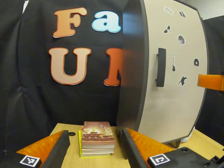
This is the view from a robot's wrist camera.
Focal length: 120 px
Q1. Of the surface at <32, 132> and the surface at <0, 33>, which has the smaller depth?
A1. Going with the surface at <0, 33>.

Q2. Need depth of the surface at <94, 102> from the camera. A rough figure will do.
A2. It's about 90 cm away.

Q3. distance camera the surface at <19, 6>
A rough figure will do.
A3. I'd estimate 56 cm.

